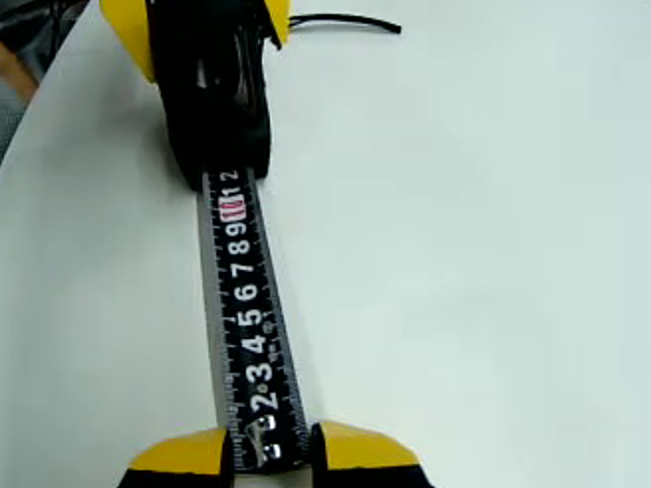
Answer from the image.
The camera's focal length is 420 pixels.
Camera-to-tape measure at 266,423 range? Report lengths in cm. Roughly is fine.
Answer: 12
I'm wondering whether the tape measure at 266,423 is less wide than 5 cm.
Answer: Yes
